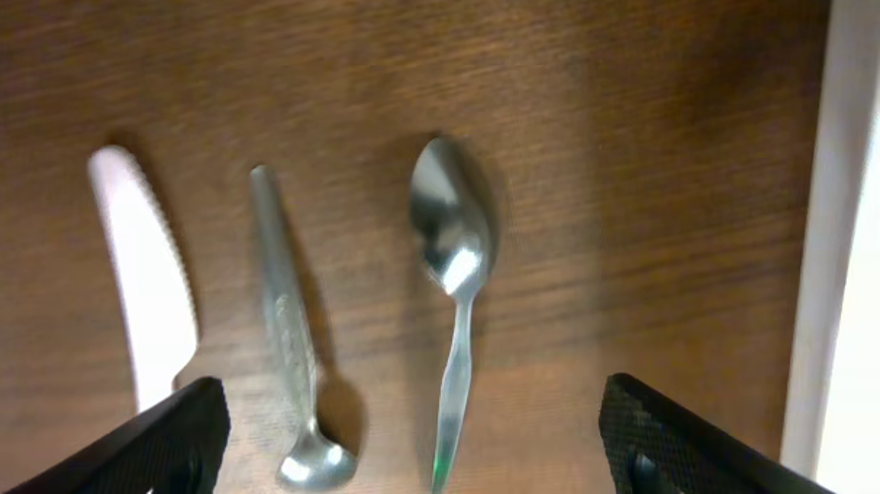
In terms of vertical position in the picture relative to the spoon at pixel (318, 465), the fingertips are further up.
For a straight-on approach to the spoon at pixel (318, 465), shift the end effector 0.038 meters left and 0.087 meters down.
